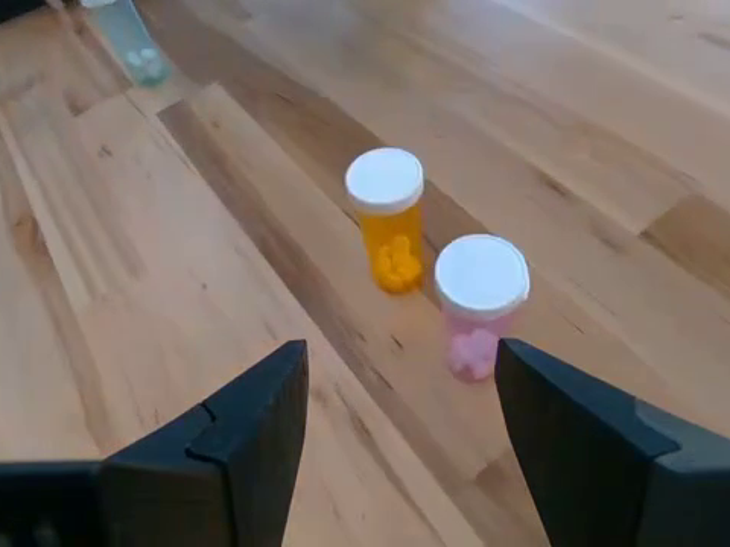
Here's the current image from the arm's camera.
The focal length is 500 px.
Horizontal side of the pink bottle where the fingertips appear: left
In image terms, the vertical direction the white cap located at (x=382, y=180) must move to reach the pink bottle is down.
